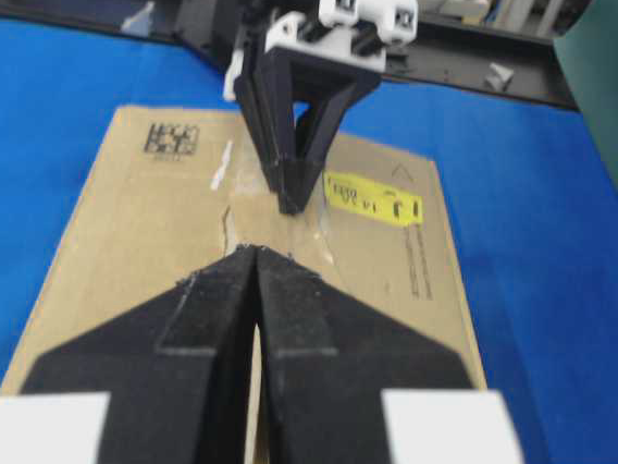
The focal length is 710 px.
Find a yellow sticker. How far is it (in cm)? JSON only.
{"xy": [353, 193], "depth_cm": 40.6}
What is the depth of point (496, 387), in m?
0.475
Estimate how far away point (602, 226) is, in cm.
63.8
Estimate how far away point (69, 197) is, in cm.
53.9
